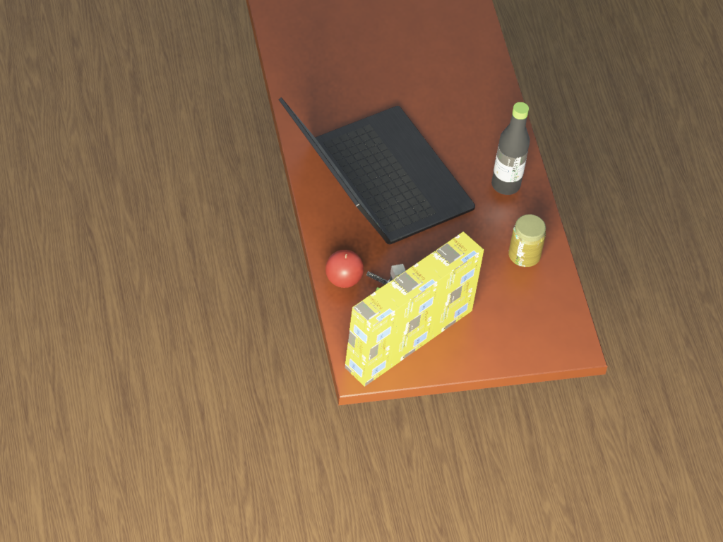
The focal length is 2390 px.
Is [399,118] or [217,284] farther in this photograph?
[217,284]

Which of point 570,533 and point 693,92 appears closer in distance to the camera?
point 570,533

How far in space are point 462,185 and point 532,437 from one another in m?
0.78

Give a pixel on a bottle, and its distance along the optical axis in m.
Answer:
(512, 153), 4.752 m

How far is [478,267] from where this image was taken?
14.925ft

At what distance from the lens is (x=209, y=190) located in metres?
5.76

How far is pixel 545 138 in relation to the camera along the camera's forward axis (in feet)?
19.51

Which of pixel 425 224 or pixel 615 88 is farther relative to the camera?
pixel 615 88

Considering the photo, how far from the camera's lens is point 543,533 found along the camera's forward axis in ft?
17.18

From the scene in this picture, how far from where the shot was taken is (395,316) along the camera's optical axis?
14.507 feet

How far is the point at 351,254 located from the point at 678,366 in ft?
3.95

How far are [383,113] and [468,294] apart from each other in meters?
0.53

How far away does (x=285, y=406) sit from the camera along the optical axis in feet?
17.68

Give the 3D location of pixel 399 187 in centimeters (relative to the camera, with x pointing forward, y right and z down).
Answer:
(482.5, 7.6, -16.9)

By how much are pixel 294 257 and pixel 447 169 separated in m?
0.87

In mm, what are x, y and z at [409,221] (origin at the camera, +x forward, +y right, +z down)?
(4772, 96, -98)

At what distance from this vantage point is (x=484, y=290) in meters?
4.70

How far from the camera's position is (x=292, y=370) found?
17.884ft

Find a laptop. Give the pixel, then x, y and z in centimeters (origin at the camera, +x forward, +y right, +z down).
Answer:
[390, 173], at (484.5, 5.9, -19.7)
